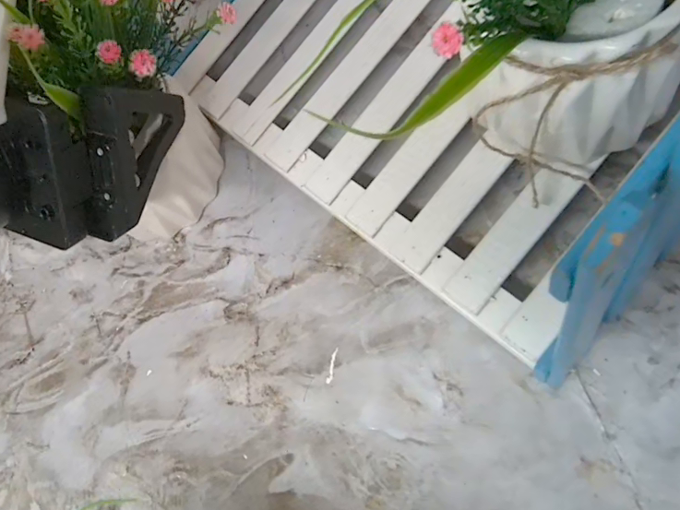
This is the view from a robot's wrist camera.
Question: Checking: how far is point column 65, row 64 from my camera right now?
Answer: 25.4 cm

Question: Measure the straight-line distance from point column 138, row 37 to point column 65, row 64.
Answer: 3.7 cm

Question: Which one is less deep in the scene, point column 14, row 493 or point column 138, row 37?
Answer: Point column 138, row 37

Question: How far back from the lens is point column 654, row 35?
Answer: 25.8 cm

Question: Is point column 145, row 167 less than 10 cm from the camera? Reply YES or NO.
Answer: NO

Question: Report the point-to-point distance between point column 654, row 35 and point column 14, row 493.
Answer: 39.1 cm

Question: Camera-to-point column 586, row 497 range?
Answer: 29.9 cm

